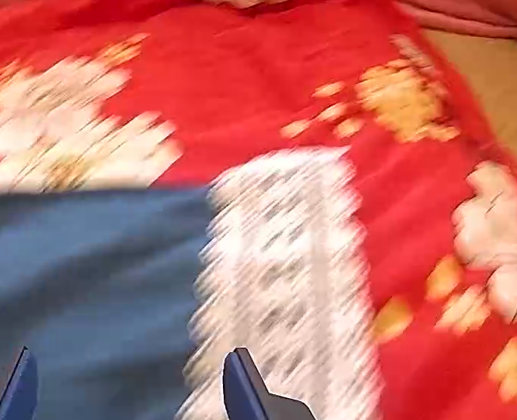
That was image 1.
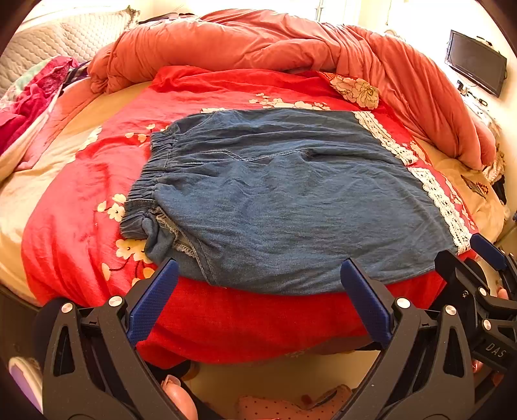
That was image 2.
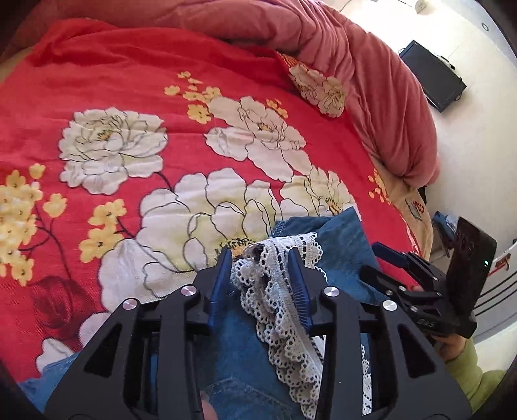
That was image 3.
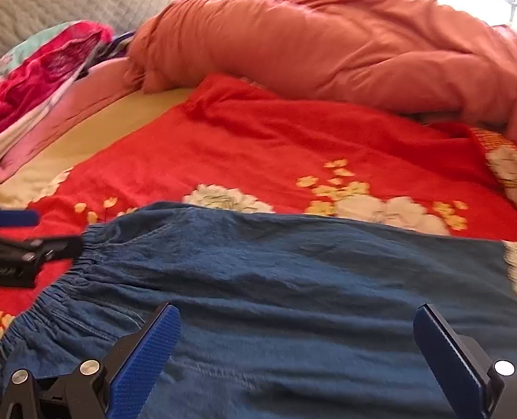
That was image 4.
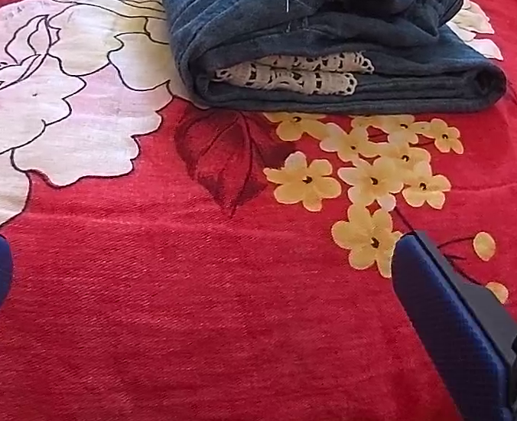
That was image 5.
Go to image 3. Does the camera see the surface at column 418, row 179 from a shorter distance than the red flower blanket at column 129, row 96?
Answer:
No
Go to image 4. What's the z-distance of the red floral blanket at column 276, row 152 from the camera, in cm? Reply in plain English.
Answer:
42.0 centimeters or so.
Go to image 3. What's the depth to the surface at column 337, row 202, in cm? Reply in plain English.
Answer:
About 26.0 centimeters.
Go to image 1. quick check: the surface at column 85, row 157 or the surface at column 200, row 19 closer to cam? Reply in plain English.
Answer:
The surface at column 85, row 157 is closest.
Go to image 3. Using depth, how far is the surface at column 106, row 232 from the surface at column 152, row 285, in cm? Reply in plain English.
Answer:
Around 4.7 centimeters, point to point.
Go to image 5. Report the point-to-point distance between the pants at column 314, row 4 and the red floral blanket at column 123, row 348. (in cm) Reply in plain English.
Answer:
Estimated: 14.0 centimeters.
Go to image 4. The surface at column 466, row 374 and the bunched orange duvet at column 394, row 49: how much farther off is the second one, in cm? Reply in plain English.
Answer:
About 36.4 centimeters.
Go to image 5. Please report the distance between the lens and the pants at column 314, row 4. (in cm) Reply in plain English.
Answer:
Its depth is about 17.0 centimeters.
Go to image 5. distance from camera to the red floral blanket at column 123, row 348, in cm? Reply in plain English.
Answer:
Its depth is about 12.6 centimeters.
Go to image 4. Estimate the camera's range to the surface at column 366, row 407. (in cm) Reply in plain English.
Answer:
It's roughly 14.1 centimeters from the lens.
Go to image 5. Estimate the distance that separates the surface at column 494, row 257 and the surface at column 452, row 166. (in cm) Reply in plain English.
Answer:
4.7 centimeters
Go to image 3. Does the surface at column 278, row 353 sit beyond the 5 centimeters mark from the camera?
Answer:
Yes
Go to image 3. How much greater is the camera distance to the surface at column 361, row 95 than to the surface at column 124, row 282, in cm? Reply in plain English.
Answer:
36.9 centimeters farther.
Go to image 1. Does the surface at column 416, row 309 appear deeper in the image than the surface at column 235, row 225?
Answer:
No
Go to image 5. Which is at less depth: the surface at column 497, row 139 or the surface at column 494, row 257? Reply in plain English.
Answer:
The nearer one is the surface at column 494, row 257.
